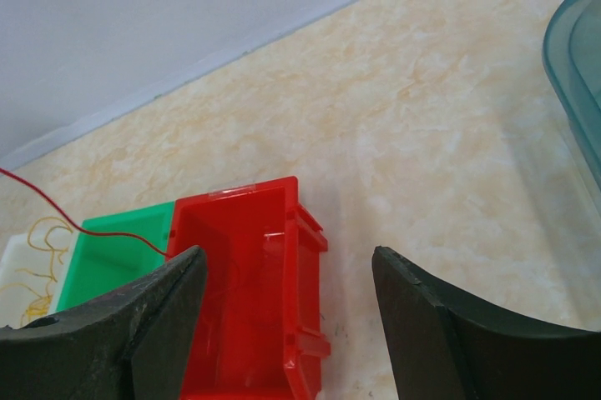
Would the white bin seen at (17, 275) be cut away before the middle if you cropped the photo bit by bit from its right side? no
Suppose you stand behind the camera facing the same way. Which shoulder, left or right, is the white bin seen at (17, 275) farther from? right
